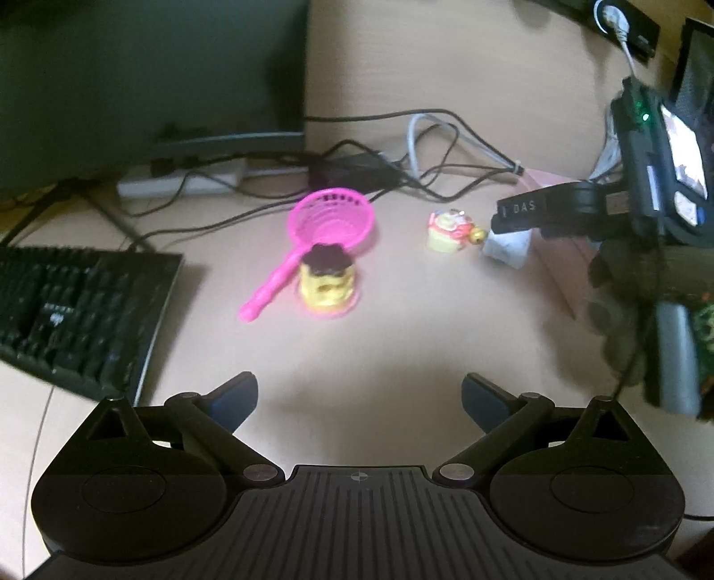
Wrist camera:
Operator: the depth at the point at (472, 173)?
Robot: About 46.0 cm
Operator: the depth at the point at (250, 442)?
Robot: About 19.0 cm
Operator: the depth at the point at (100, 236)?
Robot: About 30.7 cm
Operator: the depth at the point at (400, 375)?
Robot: About 23.5 cm
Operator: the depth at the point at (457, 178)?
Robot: About 45.4 cm
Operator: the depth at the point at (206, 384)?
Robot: About 21.3 cm
